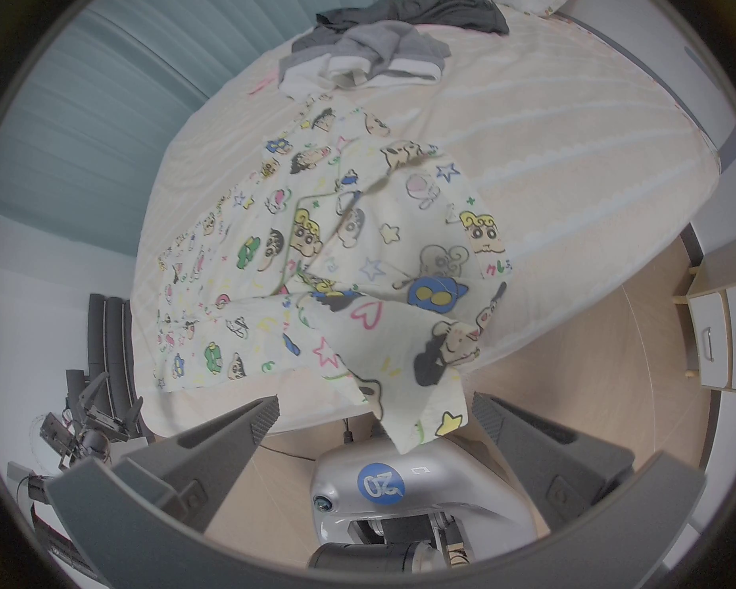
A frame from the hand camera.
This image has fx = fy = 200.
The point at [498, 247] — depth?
It's roughly 6.1 in from the lens.
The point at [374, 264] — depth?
It's roughly 7.2 in from the lens.
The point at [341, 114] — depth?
It's roughly 8.5 in from the lens.
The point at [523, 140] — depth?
It's roughly 6.5 in from the lens.
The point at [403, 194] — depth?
It's roughly 7.2 in from the lens.
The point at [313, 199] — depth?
It's roughly 7.9 in from the lens.
